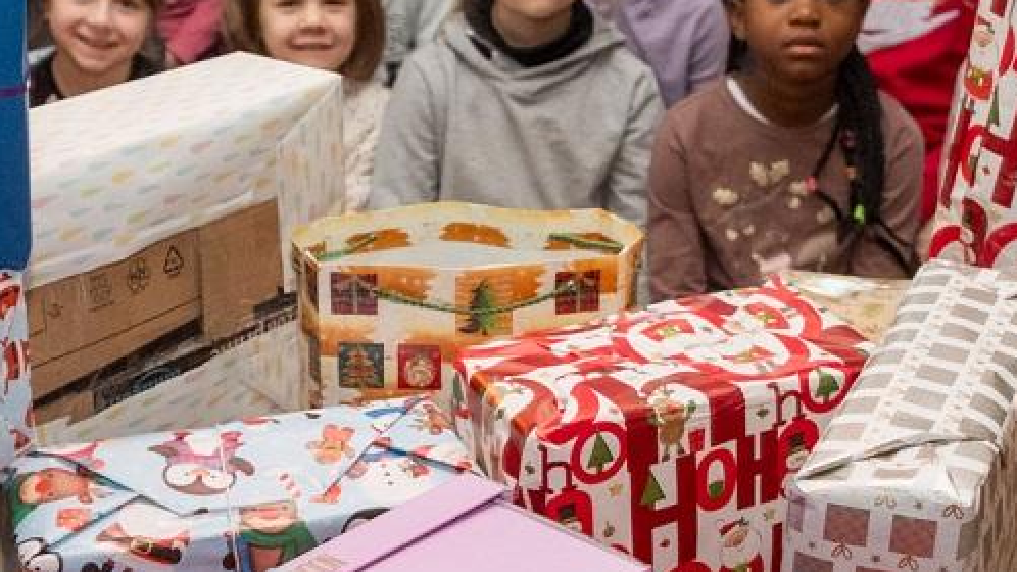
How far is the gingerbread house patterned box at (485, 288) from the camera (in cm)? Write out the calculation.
Opposite edges: (297, 312), (642, 275)
Actual span ≈ 36.6 cm
Apparent span = √((642 − 297)² + (312 − 275)²) = 347 px
Focal length ≈ 1880 px
Distance from the camera = focal length × actual span ÷ apparent span = 1880 × 36.6 ÷ 347 = 198.3 cm
